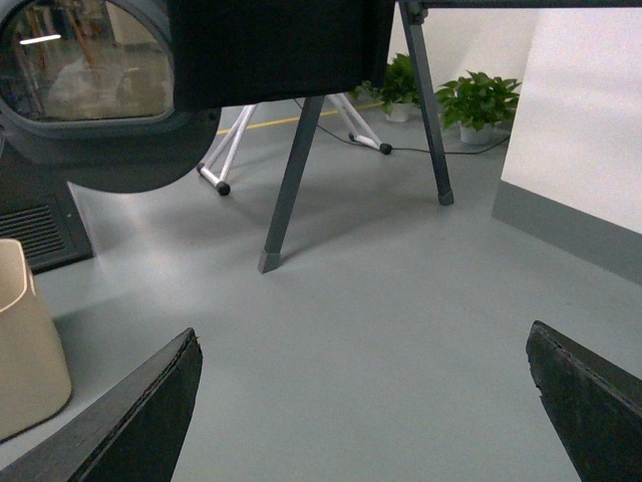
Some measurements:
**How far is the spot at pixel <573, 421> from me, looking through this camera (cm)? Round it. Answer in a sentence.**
The camera is separated from the spot at pixel <573, 421> by 8 centimetres.

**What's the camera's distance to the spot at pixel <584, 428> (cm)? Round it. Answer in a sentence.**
The spot at pixel <584, 428> lies at roughly 8 centimetres from the camera.

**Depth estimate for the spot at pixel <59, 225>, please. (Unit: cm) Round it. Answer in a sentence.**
Looking through the camera, the spot at pixel <59, 225> is about 116 centimetres away.

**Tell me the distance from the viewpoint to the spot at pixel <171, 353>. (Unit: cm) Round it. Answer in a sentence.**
The camera is separated from the spot at pixel <171, 353> by 9 centimetres.

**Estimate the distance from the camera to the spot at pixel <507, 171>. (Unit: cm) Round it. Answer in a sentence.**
The estimated depth of the spot at pixel <507, 171> from the camera is 120 centimetres.

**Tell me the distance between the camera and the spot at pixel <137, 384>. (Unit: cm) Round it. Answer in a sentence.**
The spot at pixel <137, 384> has a depth from the camera of 8 centimetres.

